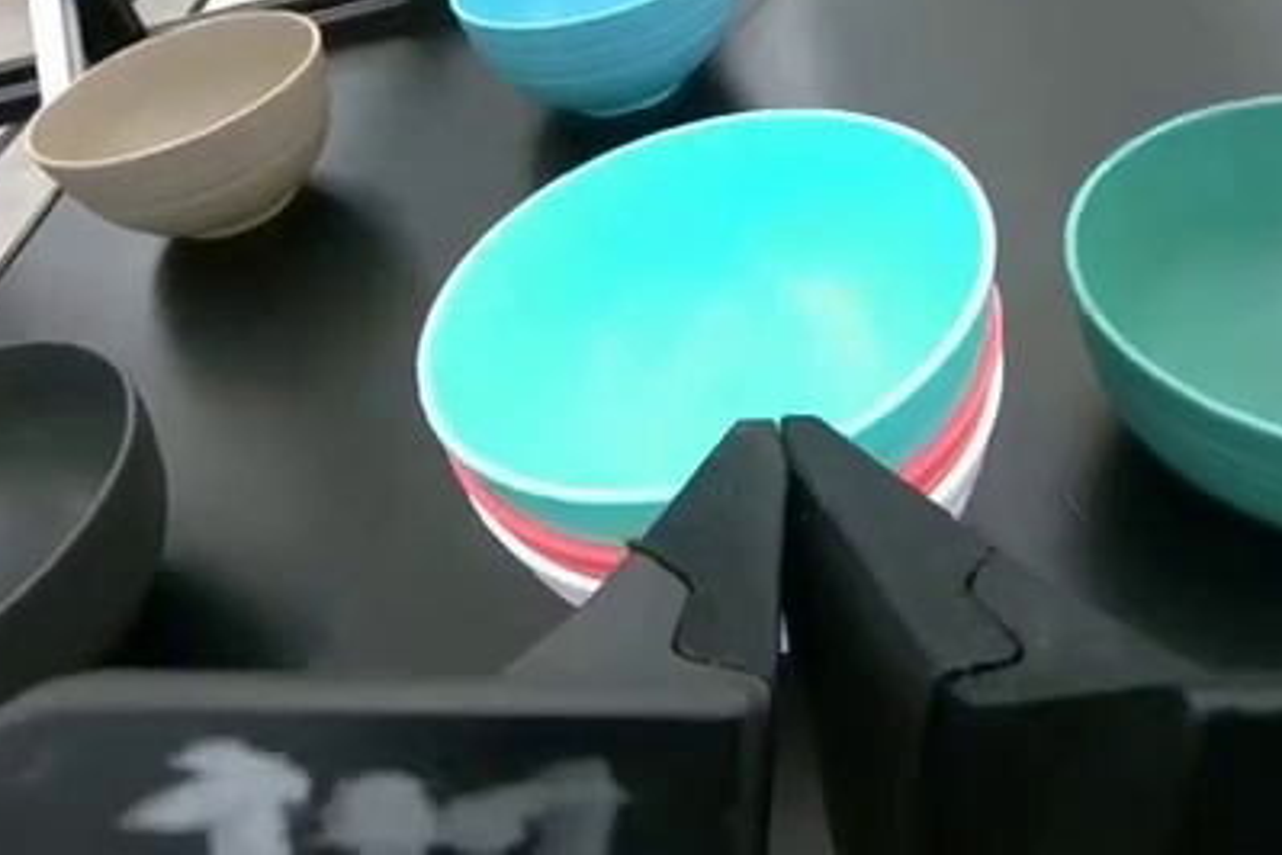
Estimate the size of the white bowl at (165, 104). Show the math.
Real size ≈ 13.2 cm
Edges: (54, 181), (326, 90)
Size in pixels = √((326 - 54)² + (181 - 90)²) = 287 px
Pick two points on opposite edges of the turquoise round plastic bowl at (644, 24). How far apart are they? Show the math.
Real size ≈ 14.9 cm
Edges: (454, 6), (730, 6)
Size in pixels = 730 - 454 = 276 px
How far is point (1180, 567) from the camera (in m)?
0.30
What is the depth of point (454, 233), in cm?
51.1
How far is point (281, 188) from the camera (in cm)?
53.3
